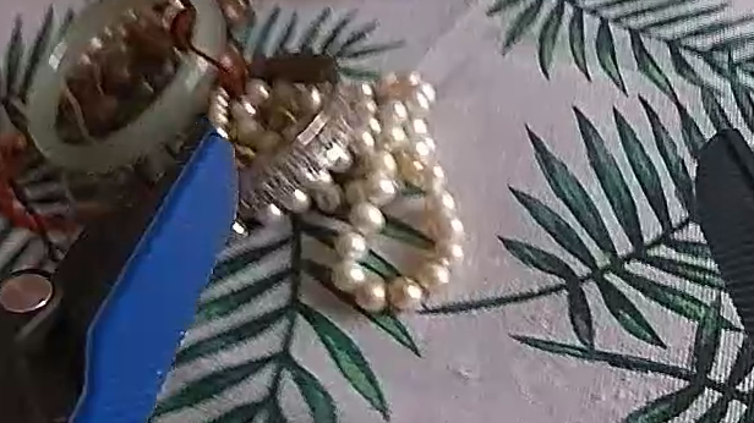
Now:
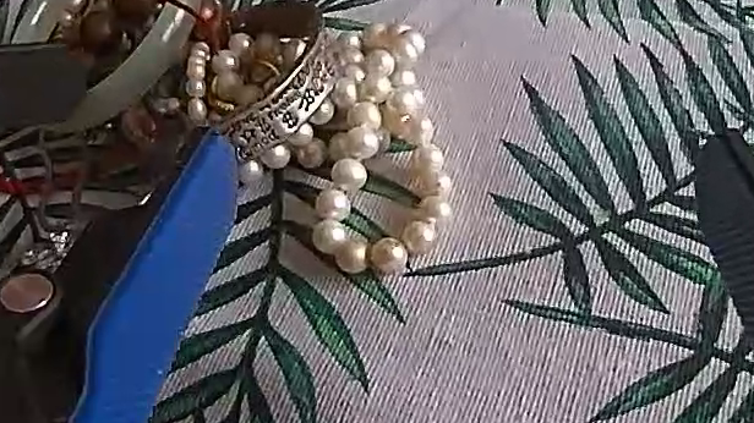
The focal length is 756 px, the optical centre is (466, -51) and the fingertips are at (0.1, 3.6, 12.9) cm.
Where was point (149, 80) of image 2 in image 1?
[173, 127]
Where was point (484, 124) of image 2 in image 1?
[492, 172]
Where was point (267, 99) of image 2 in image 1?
[288, 147]
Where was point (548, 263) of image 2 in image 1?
[554, 301]
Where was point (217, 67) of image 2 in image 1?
[237, 114]
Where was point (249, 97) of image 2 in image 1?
[269, 143]
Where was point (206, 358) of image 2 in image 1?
[232, 389]
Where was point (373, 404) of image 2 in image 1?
out of view
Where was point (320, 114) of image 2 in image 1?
[338, 161]
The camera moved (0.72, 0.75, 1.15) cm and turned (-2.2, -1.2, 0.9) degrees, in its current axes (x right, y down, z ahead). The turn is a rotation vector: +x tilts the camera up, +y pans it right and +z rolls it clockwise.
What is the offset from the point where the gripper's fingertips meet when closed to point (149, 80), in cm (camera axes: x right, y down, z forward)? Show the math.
In image 1: (173, 127)
Lens distortion: noticeable, but triangulation still works here
Corrected for the turn = (173, 127) rotated by (2.2, 1.2, -0.9) degrees = (196, 100)
Parallax in x = 196 - 149 = 47 px
Pixels from centre = 196 - 466 = -270 px
Depth = (focal length * move right - pixels from centre * move ahead) / parallax = (756 * 0.72 - (-270) * 1.15) / 47 = (544.32 - (-310.5)) / 47 = 854.82 / 47 = 18.2 cm
Right of the camera: about -8.2 cm
Down from the camera: about 3.4 cm
From the fingertips = (right, down, depth) - fingertips = (-8.2, 3.4, 18.2) - (0.1, 3.6, 12.9) = (-8.3, -0.2, 5.3) cm
Is that point where the fingertips would close? no
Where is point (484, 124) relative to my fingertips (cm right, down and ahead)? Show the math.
In image 1: (492, 172)
Lens distortion: small
Corrected for the turn = (492, 172) rotated by (2.2, 1.2, -0.9) degrees = (511, 140)
Parallax in x = 511 - 484 = 27 px
Pixels from centre = 511 - 466 = 45 px
Depth = (focal length * move right - pixels from centre * move ahead) / parallax = (756 * 0.72 - 45 * 1.15) / 27 = (544.32 - 51.75) / 27 = 492.57 / 27 = 18.2 cm
Right of the camera = (x - centre x) * depth / focal length = (484 - 466) * 18.2 / 756 = 0.4 cm
Down from the camera = (y - centre y) * depth / focal length = (124 - (-51)) * 18.2 / 756 = 4.2 cm
From the fingertips = (right, down, depth) - fingertips = (0.4, 4.2, 18.2) - (0.1, 3.6, 12.9) = (0.3, 0.6, 5.3) cm
Is that point where the fingertips would close? no
